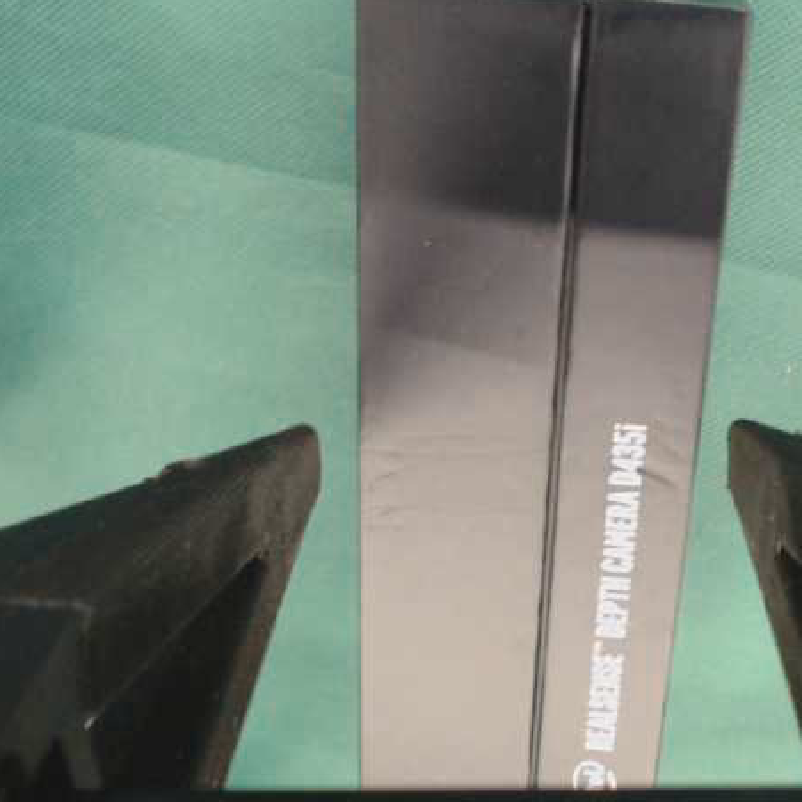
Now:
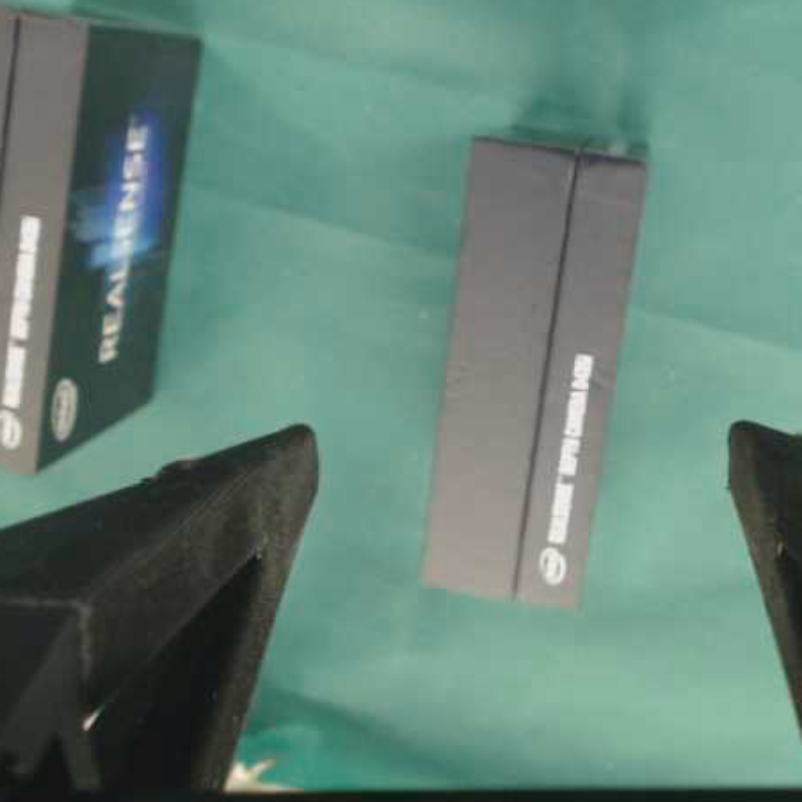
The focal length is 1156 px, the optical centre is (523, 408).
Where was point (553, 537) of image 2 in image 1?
[594, 744]
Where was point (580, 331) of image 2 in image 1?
[617, 374]
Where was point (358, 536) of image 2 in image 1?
[305, 630]
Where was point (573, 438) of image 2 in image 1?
[616, 573]
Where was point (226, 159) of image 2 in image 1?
[9, 54]
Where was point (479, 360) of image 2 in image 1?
[419, 437]
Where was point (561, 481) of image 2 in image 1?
[597, 648]
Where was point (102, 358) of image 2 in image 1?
out of view
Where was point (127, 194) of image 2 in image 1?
out of view
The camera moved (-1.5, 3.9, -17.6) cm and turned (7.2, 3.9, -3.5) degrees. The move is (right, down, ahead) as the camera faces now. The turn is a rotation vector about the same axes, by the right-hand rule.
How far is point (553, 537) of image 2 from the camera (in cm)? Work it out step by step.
Same point in image 1: (594, 744)
Lens distortion: small
Corrected for the turn = (594, 744) rotated by (-7.2, -3.9, 3.5) degrees = (490, 909)
Shift in y = 909 − 537 = 372 px
Pixels from centre = 909 − 408 = 501 px
Depth = (focal length × move down − pixels from centre × move ahead) ÷ shift = (1156 × 3.9 − 501 × (-17.6)) ÷ 372 = (4508.4 − (-8817.6)) ÷ 372 = 13326 ÷ 372 = 35.8 cm
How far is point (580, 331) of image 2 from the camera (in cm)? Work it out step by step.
Same point in image 1: (617, 374)
Lens distortion: small
Corrected for the turn = (617, 374) rotated by (-7.2, -3.9, 3.5) degrees = (536, 523)
Shift in y = 523 − 331 = 192 px
Pixels from centre = 523 − 408 = 115 px
Depth = (focal length × move down − pixels from centre × move ahead) ÷ shift = (1156 × 3.9 − 115 × (-17.6)) ÷ 192 = (4508.4 − (-2024)) ÷ 192 = 6532.4 ÷ 192 = 34.0 cm
